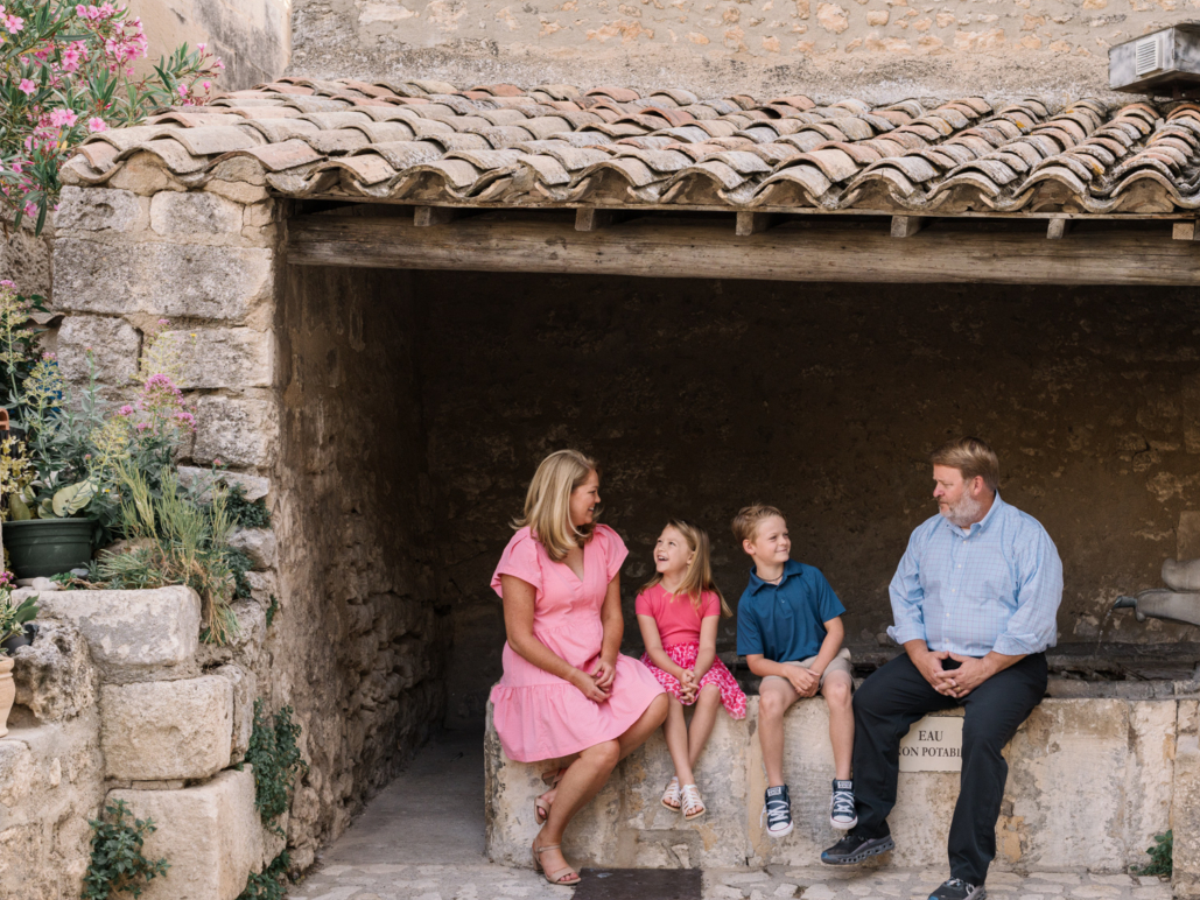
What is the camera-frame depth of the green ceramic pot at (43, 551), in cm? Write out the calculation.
Edges: (2, 535), (95, 529)
Actual size across the view: about 27.4 cm
Size in the image = sqrt((95 - 2)^2 + (535 - 529)^2) = 93 px
Focal length: about 1330 px
Distance = focal length * actual size / size in the image = 1330 * 27.4 / 93 = 391.8 cm
